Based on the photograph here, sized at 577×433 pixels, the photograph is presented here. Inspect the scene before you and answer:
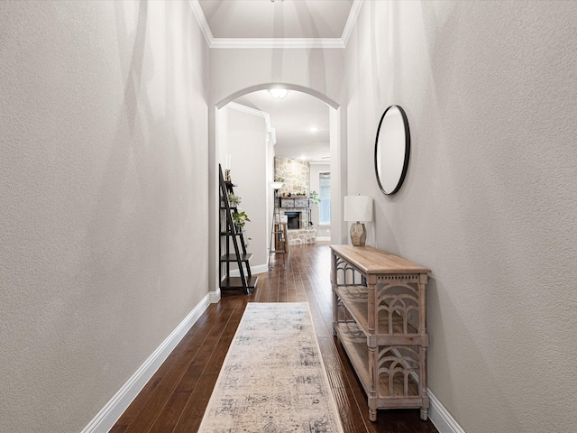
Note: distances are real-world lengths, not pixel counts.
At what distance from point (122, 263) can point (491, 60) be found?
184 centimetres

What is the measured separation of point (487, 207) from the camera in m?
1.09

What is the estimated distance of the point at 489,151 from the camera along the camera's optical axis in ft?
3.53

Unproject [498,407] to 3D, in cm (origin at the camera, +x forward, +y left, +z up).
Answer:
(105, -73, -66)

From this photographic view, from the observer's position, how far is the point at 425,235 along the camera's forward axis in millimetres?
1576

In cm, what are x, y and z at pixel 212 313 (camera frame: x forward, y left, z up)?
(317, 80, -101)

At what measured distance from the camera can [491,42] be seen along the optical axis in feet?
3.50

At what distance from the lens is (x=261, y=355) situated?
7.16 feet

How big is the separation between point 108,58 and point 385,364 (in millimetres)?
2260

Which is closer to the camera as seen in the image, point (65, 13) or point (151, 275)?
point (65, 13)

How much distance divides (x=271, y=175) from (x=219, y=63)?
14.7 ft

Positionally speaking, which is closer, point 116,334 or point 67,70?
point 67,70

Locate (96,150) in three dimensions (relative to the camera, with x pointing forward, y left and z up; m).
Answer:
(1.34, 0.85, 0.29)

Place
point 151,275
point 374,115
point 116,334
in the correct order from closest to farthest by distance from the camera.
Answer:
point 116,334
point 151,275
point 374,115

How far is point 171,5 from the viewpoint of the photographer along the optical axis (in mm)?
2314

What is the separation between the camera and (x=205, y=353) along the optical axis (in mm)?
2250

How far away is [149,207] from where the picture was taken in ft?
6.24

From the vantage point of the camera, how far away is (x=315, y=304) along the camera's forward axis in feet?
11.2

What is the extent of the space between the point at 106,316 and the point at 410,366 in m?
1.60

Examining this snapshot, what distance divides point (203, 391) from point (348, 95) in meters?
3.08

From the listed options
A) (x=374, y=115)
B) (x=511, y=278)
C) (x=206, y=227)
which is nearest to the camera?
(x=511, y=278)

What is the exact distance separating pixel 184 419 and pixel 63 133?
4.66 feet

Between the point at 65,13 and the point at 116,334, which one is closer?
the point at 65,13
